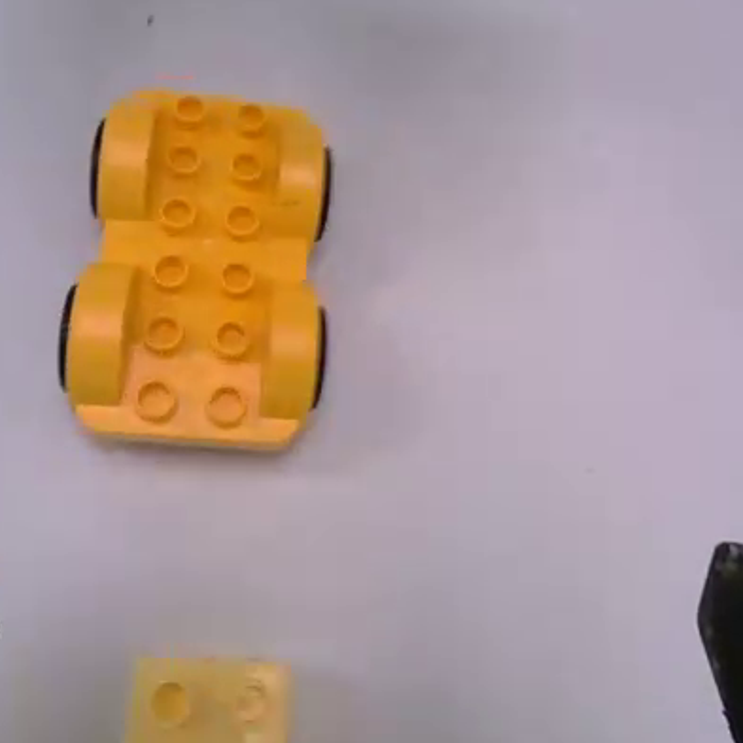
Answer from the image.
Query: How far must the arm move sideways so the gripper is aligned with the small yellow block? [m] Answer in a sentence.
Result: That's 0.027m to the left.
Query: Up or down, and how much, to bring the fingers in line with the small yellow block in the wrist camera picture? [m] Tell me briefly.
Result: Estimate: 0.062m down.
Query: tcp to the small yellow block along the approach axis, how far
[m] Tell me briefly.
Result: 0.027m.
